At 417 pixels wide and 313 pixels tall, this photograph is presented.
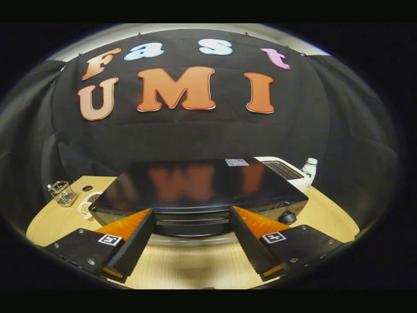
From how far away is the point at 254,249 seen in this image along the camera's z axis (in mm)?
78

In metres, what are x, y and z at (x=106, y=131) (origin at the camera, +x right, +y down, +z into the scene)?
(-0.556, -0.165, 0.624)

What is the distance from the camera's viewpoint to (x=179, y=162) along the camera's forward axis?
336 mm

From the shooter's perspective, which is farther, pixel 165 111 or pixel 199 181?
pixel 165 111

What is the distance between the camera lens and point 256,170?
0.302m

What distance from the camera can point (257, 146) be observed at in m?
0.733

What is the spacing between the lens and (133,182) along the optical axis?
23.1 centimetres

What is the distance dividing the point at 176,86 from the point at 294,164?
0.837 metres

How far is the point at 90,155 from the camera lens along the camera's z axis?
26.62 inches

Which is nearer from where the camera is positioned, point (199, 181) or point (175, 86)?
point (199, 181)

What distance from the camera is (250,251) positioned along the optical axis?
8.3cm

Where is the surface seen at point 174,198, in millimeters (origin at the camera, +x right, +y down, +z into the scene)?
(-48, 70, 192)

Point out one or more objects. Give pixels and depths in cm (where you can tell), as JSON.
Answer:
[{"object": "silvery curved strip", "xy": [193, 240]}, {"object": "black toaster oven", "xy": [197, 183], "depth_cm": 24.1}, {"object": "round knob", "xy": [287, 217], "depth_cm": 19.3}, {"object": "green label", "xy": [309, 170], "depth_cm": 38.2}, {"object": "white toaster", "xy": [284, 170], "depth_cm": 39.2}, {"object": "wire holder", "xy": [62, 194]}]

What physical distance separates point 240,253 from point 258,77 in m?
0.813

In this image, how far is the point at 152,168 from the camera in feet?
0.986

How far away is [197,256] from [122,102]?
779 mm

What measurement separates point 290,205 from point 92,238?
0.805 feet

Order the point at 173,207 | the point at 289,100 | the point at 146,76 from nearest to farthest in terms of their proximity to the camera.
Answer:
the point at 173,207 < the point at 146,76 < the point at 289,100
